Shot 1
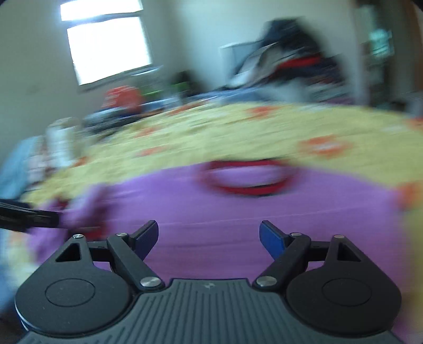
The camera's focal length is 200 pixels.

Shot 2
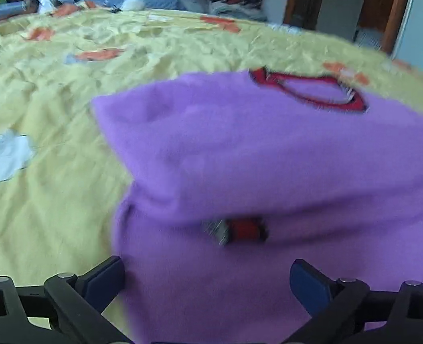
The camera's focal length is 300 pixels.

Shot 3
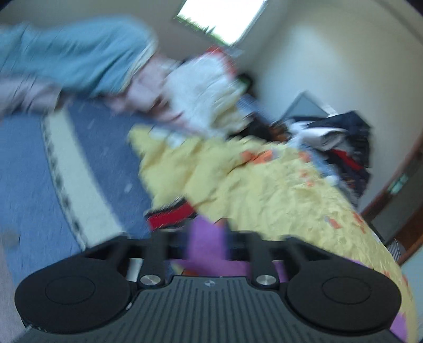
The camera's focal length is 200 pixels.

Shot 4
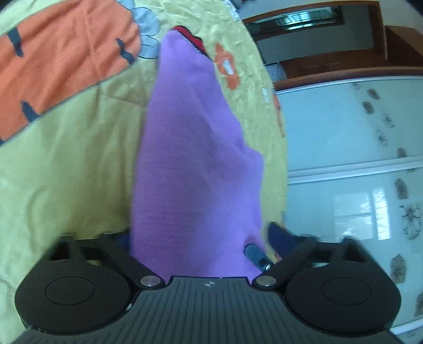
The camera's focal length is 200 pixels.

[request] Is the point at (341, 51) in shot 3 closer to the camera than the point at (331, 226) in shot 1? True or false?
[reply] False.
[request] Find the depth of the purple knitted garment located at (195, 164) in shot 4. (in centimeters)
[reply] Approximately 17.1cm.
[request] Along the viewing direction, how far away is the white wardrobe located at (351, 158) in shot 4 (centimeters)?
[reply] Approximately 82.3cm.
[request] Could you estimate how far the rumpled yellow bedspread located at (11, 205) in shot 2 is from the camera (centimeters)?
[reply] Approximately 16.7cm.
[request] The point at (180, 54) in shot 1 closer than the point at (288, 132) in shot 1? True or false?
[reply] False.
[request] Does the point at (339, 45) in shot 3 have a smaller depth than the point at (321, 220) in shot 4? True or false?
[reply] False.
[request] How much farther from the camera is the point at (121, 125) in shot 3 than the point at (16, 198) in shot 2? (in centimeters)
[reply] 23.0cm.
